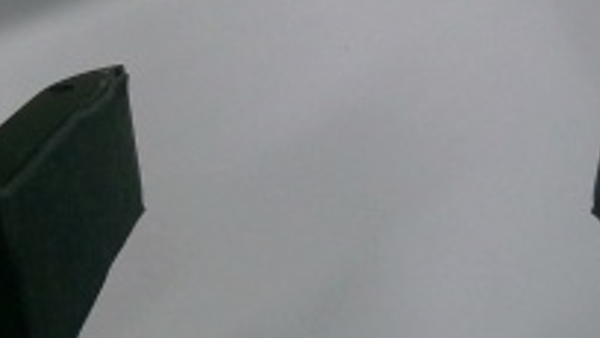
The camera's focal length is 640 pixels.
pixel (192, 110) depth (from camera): 0.20 m.
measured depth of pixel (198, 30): 0.22 m.
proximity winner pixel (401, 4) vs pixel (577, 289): Pixel (577, 289).
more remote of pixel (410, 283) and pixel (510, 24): Pixel (510, 24).
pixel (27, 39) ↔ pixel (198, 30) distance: 0.05 m.
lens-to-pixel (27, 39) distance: 0.21 m.
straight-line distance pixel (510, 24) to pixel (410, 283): 0.11 m.
